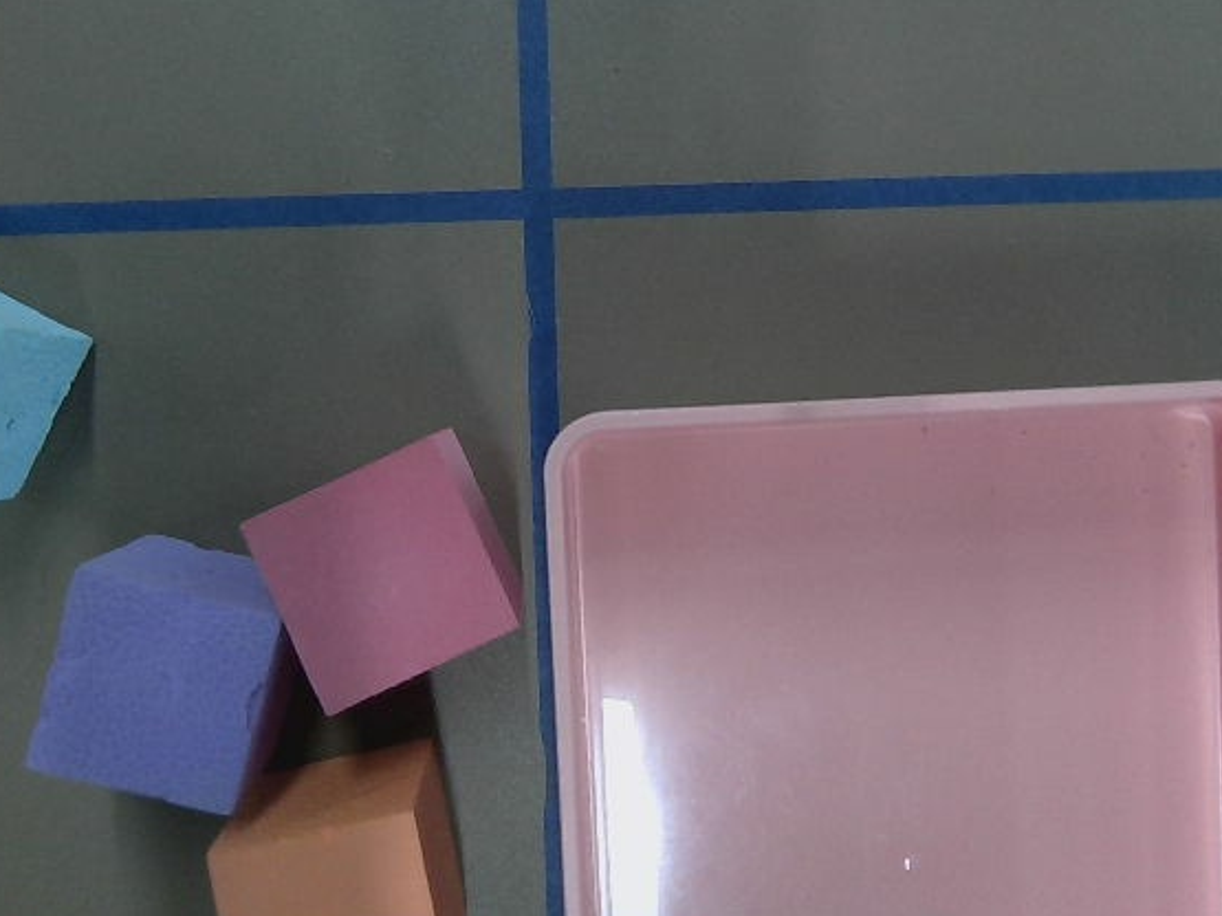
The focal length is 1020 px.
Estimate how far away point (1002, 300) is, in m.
0.349
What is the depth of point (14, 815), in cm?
34.0
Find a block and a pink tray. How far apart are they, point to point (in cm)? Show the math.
Block: at (388, 571), depth ≈ 28.5 cm
Pink tray: at (912, 666), depth ≈ 34.8 cm
Difference across the image ≈ 17.4 cm
Depth difference = 34.8 - 28.5 = 6.3 cm
Distance = √(difference across the image² + depth difference²) = √(17.4² + 6.3²) = 18.5 cm
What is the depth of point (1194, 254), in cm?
35.1
